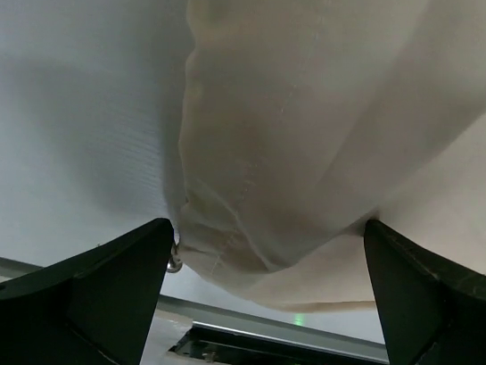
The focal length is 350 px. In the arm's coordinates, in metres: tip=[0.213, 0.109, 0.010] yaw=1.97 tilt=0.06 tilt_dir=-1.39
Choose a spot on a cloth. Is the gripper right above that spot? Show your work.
Cloth: pixel (401, 97)
Going straight down, the gripper lands at: (266, 227)
Offset right in the picture ≈ 0.042 m
Offset up in the picture ≈ 0.064 m
Picture right, in the arm's axes = (cos(yaw), sin(yaw)) = (cos(1.97), sin(1.97)) = (-0.389, 0.921)
Picture up, in the arm's axes = (-sin(yaw), cos(yaw)) = (-0.921, -0.389)
Move = offset right × picture right + offset up × picture up = 0.042 × (-0.389, 0.921) + 0.064 × (-0.921, -0.389) = (-0.075, 0.014) m
Target = tip + move = (0.213, 0.109) + (-0.075, 0.014) = (0.138, 0.123) m
Distance to move = √((-0.075)² + 0.014²) = 0.076 m
Lined up (within 0.02 m)? 0.076 ≥ 0.02, so no
